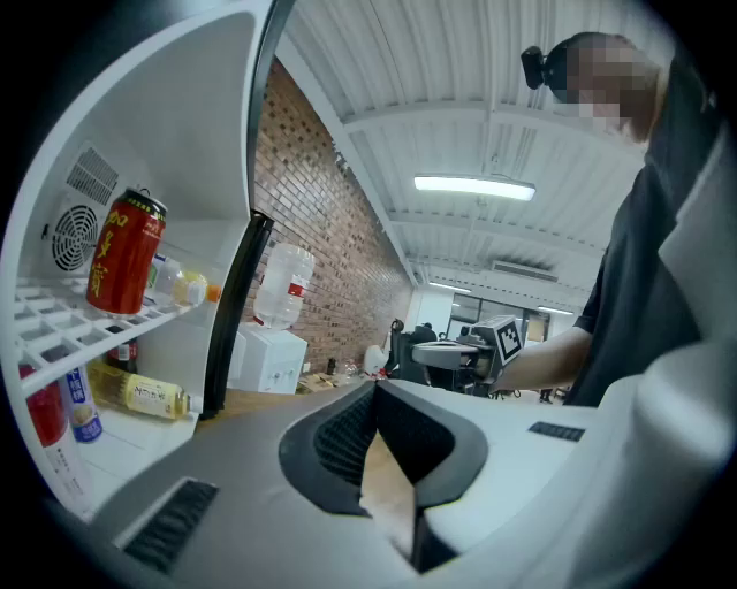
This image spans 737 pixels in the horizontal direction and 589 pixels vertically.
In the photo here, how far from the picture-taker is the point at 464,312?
4.339 metres

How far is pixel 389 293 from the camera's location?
11.967 ft

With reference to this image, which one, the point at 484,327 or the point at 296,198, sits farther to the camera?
the point at 296,198

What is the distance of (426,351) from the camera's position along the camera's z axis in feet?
0.855

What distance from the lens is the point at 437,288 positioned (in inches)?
177.84

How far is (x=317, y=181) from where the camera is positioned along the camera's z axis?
132.9 centimetres

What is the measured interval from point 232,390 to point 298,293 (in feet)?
1.846

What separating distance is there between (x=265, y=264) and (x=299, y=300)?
0.455 metres

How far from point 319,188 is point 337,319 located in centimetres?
142.5

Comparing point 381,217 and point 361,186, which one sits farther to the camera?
point 381,217

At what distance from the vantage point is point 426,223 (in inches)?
105.32

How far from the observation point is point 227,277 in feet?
1.026

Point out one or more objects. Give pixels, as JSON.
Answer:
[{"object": "red can", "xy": [124, 253]}, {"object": "yellow bottle", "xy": [145, 395]}]

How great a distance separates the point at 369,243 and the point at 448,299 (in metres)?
3.013

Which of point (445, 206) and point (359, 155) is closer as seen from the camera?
point (359, 155)

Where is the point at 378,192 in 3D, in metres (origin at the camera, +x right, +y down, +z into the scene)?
(0.120, -1.585, 2.530)

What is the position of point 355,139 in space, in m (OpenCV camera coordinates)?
(-0.182, -1.800, 1.649)

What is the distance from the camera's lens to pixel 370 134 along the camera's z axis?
1537mm
